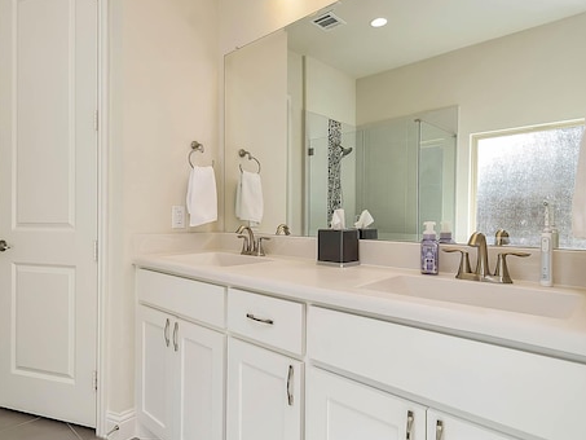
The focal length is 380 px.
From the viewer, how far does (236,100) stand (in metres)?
2.19

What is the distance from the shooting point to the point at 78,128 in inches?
69.9

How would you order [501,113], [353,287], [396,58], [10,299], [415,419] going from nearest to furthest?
[415,419]
[353,287]
[501,113]
[396,58]
[10,299]

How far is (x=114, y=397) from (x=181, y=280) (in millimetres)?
768

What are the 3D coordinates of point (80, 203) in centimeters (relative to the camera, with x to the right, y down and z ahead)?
(-105, -8, 177)

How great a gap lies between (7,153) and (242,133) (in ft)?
4.13

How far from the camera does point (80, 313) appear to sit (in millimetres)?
1771

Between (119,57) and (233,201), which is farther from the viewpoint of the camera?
(233,201)

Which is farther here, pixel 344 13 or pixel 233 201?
pixel 233 201

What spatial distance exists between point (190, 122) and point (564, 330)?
1857mm

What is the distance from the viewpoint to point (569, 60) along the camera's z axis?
1209 millimetres

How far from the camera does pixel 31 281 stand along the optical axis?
1.83 meters

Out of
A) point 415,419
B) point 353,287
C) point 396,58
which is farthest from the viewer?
point 396,58

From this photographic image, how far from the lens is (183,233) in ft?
6.63

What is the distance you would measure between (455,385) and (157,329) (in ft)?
4.01

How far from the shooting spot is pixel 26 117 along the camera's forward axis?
184 centimetres

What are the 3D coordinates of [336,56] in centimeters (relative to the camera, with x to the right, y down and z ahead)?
(19, -74, 174)

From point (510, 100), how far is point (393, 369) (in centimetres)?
95

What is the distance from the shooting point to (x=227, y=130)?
2.22m

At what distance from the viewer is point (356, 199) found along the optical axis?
1671 mm

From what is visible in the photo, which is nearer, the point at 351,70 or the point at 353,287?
the point at 353,287

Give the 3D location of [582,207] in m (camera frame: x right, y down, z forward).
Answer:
(0.69, -0.03, 0.99)

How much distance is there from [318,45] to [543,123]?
1.00 meters
